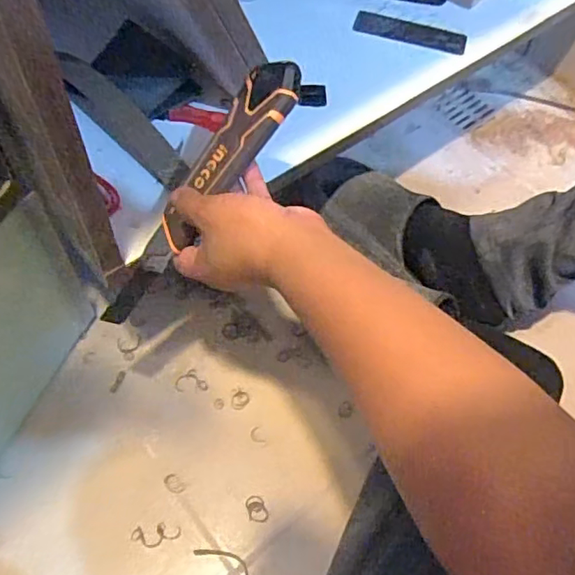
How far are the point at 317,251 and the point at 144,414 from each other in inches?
12.11

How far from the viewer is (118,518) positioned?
0.52 meters

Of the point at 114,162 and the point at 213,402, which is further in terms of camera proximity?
the point at 213,402

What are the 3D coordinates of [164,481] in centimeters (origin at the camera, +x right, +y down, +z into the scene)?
(-11.9, 18.8, 54.2)

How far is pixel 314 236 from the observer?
379mm

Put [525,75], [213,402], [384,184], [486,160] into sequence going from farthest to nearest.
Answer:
[525,75] → [486,160] → [384,184] → [213,402]

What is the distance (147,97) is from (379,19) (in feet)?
1.06

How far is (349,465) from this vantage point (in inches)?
22.22

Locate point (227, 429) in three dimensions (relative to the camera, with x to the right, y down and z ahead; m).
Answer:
(-0.061, 0.146, 0.576)

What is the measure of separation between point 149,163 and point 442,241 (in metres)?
0.32

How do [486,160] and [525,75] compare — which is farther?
[525,75]

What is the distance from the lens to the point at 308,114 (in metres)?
0.59

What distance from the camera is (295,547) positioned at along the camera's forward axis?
51.6 centimetres

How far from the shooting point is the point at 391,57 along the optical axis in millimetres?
659

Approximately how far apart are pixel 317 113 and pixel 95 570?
1.608 ft

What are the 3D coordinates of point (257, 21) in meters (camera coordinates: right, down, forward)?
(-0.037, -0.327, 0.689)

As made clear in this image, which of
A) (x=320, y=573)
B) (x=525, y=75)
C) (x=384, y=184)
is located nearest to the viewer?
(x=320, y=573)

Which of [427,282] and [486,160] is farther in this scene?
[486,160]

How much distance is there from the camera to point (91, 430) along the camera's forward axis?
1.851ft

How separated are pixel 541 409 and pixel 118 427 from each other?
1.410ft

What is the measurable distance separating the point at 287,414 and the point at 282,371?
5.0 cm

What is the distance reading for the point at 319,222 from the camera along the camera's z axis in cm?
39.0

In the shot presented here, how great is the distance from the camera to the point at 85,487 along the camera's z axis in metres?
0.54
